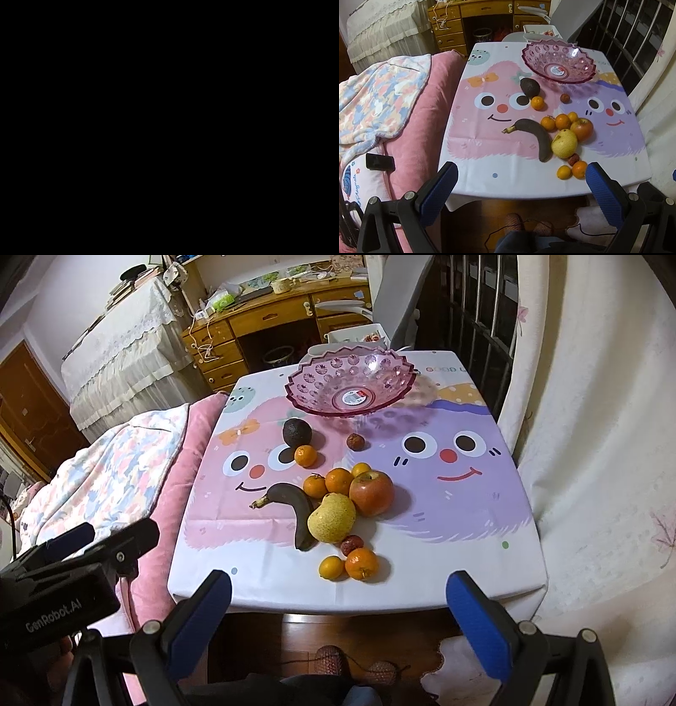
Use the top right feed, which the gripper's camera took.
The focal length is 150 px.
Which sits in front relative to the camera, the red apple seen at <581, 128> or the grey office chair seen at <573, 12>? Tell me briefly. Should be the red apple.
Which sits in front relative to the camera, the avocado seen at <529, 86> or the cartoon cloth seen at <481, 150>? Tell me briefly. Should be the cartoon cloth.
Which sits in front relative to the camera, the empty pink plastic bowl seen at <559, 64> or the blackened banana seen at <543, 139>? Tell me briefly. Should be the blackened banana.
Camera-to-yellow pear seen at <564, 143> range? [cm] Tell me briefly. It's roughly 34.1 cm from the lens.
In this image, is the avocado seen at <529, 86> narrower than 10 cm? yes
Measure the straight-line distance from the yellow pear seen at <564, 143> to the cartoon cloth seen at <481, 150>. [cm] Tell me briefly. Roughly 21.3 cm.
